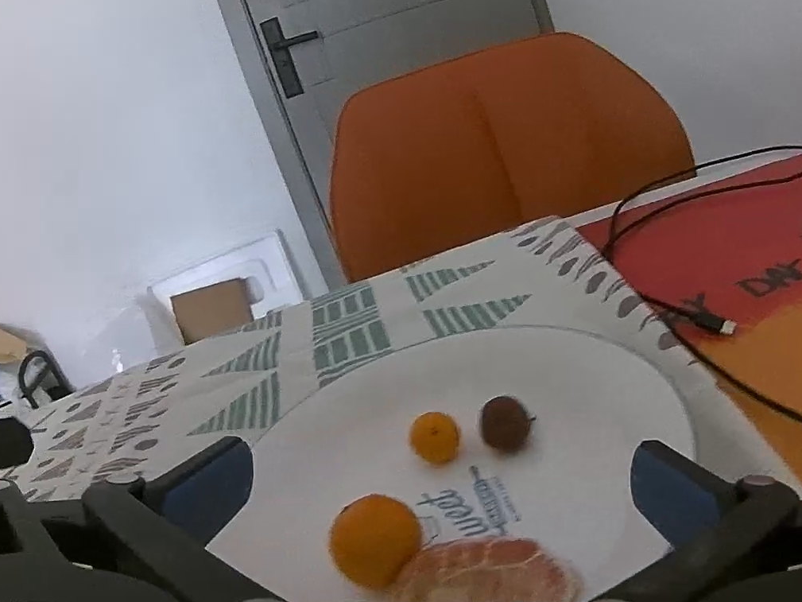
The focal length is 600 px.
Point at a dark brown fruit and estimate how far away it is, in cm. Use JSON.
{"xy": [502, 423], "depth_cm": 26.6}
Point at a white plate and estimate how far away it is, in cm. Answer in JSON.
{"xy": [595, 398], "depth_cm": 25.7}
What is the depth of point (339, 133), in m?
0.738
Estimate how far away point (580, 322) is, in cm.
35.4
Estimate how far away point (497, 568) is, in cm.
19.2
